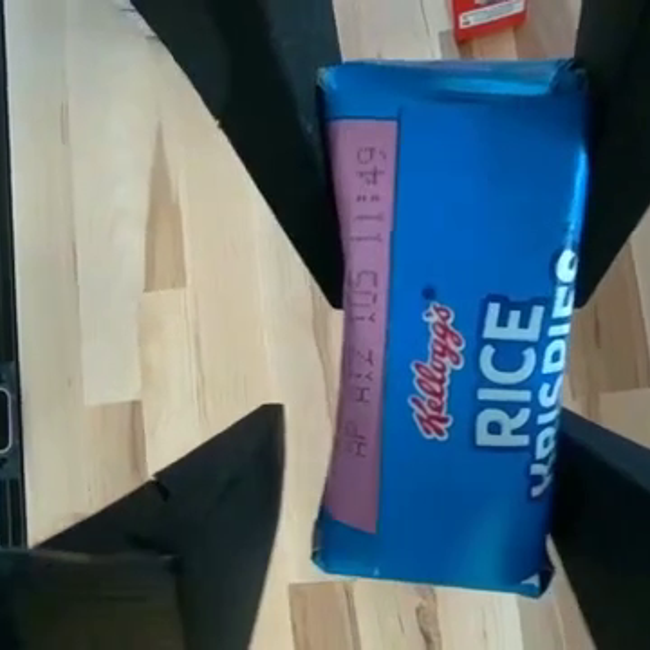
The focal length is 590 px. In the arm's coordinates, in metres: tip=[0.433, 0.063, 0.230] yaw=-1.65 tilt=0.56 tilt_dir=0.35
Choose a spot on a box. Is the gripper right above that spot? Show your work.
Box: at (446, 325)
Spot straight below the gripper: (415, 426)
Error right in the picture: about 0.010 m
Error up in the picture: about 0.014 m
Picture right, in the arm's axes = (cos(yaw), sin(yaw)) = (cos(-1.65), sin(-1.65)) = (-0.079, -0.997)
Picture up, in the arm's axes = (-sin(yaw), cos(yaw)) = (0.997, -0.079)
Move = error right * picture right + error up * picture up = 0.010 * (-0.079, -0.997) + 0.014 * (0.997, -0.079) = (0.013, -0.011) m
Goal = tip + move = (0.433, 0.063) + (0.013, -0.011) = (0.446, 0.052) m
Length of the move = sqrt(0.013^2 + (-0.011)^2) = 0.017 m
Lined up (within 0.02 m)? 0.017 < 0.02, so yes
